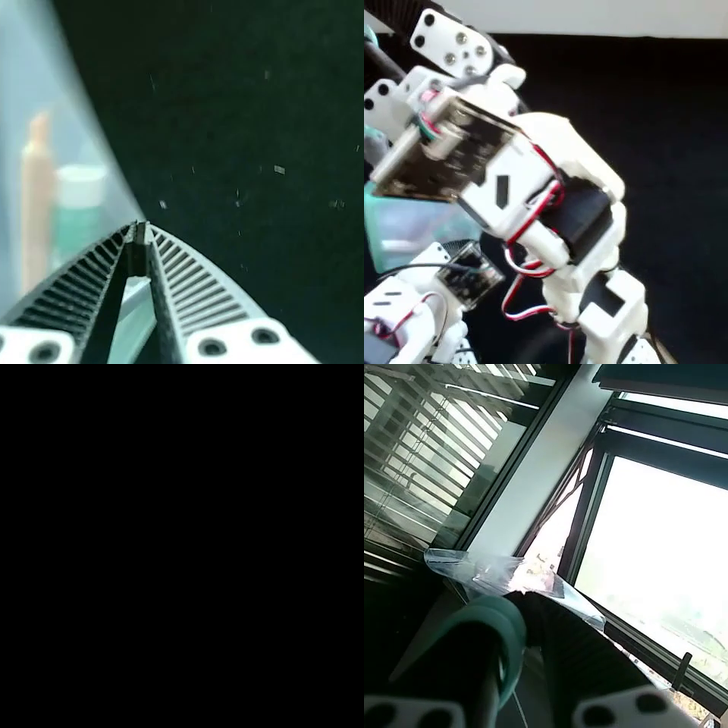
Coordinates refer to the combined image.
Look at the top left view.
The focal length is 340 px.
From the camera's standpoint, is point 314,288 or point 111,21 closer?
point 314,288

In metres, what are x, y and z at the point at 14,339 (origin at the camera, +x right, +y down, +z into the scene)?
(-0.035, 0.033, 0.071)

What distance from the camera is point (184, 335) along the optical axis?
8.0cm

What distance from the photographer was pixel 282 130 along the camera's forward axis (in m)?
0.261

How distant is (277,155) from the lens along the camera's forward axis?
254 millimetres

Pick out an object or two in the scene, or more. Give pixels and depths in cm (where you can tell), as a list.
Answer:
- wooden pencil (36, 190)
- black table cover (269, 114): 26.9 cm
- pouch wall (4, 114)

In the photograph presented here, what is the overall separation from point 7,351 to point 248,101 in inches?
9.85

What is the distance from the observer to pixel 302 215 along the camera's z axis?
232 mm

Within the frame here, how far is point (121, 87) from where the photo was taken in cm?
33.2

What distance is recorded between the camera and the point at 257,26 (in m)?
0.308

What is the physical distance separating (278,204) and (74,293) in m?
0.176

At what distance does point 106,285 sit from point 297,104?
8.60 inches

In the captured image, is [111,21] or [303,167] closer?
[303,167]

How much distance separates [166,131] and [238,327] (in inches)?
9.09

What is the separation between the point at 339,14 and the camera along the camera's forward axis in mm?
286

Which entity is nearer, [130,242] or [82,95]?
[130,242]

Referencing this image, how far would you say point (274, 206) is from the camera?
0.240 meters

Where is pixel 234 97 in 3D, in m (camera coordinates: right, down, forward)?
(0.044, -0.070, 0.286)
